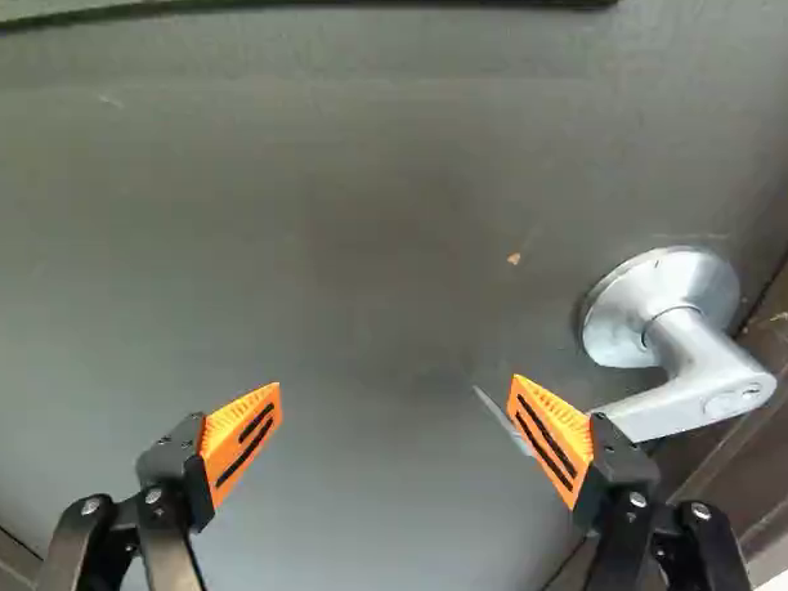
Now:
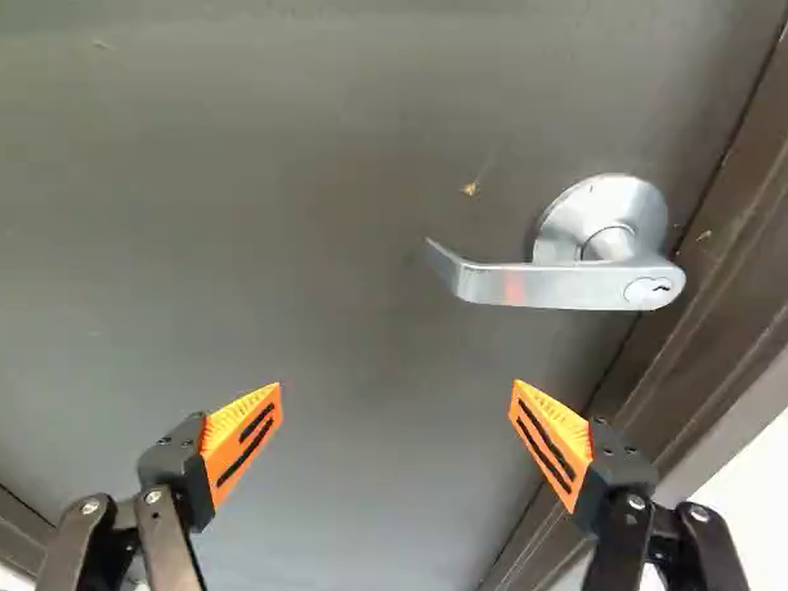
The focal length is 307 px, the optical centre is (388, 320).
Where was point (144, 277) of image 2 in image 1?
[150, 338]
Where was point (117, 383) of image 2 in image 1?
[118, 439]
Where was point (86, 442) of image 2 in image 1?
[84, 493]
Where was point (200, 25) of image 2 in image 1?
[218, 85]
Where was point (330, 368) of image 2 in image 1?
[346, 435]
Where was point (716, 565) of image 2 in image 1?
on the gripper
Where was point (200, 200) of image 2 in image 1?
[212, 264]
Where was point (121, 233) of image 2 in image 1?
[127, 295]
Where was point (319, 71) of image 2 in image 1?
[350, 136]
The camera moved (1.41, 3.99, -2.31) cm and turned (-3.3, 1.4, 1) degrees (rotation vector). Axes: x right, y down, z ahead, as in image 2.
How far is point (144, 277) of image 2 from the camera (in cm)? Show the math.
Same point in image 1: (150, 338)
Lens distortion: small
Without the rotation = (150, 338) rotated by (3.3, -1.4, -1) degrees = (138, 325)
Disparity in y = 325 - 277 = 48 px
Pixels from centre = 325 - 320 = 5 px
Depth = (focal length × move down - pixels from centre × move ahead) / disparity = (307 × 3.99 - 5 × (-2.31)) / 48 = (1224.93 - (-11.55)) / 48 = 1236.48 / 48 = 25.8 cm
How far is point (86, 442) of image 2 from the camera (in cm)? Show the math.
Same point in image 1: (84, 493)
Lens distortion: too large to triangulate
Depth by eye ≈ 40.1 cm
